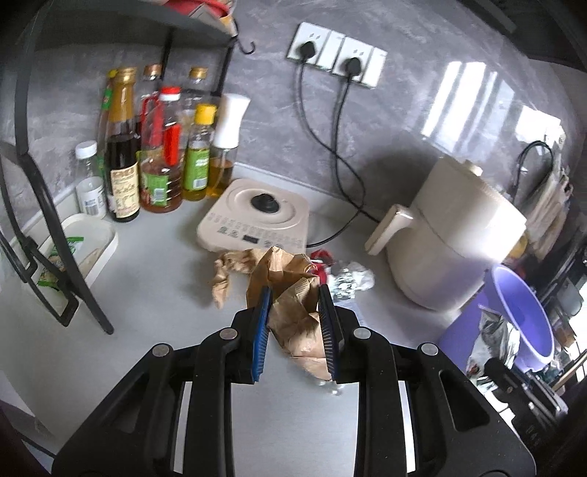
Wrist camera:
Q1. What's the camera depth reading for point (181,294)?
A1. 257 mm.

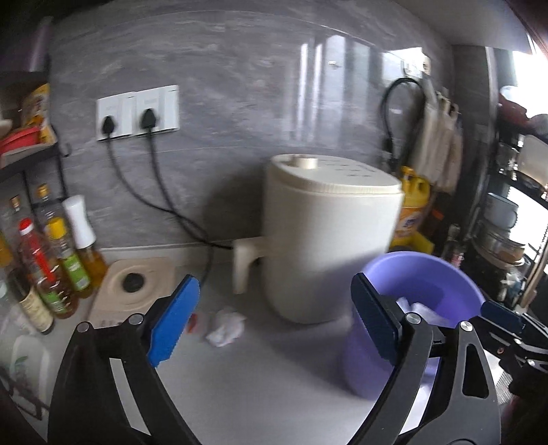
Q2. What's the camera depth reading for point (123,253)?
A2. 402 mm.

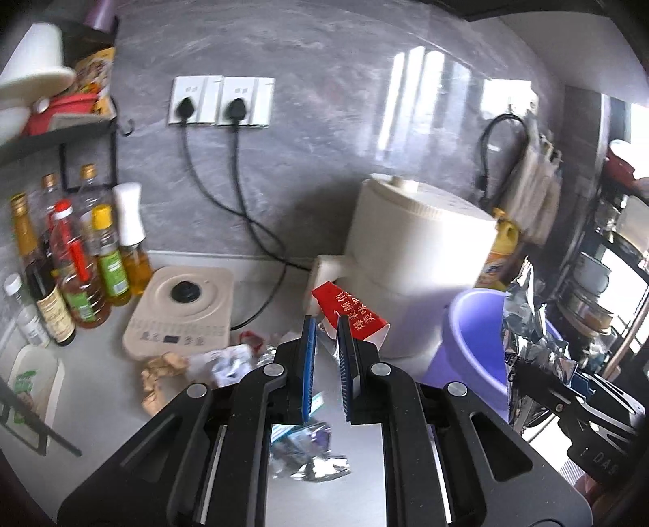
Q3. What's the camera depth reading for point (300,468)?
A3. 187 mm.

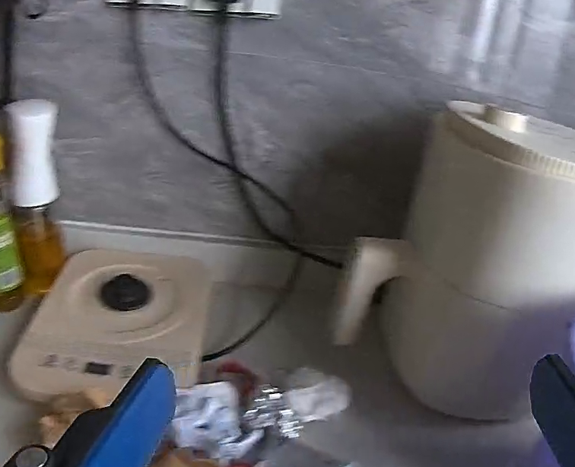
Q4. What's the camera depth reading for point (458,405)?
A4. 375 mm.

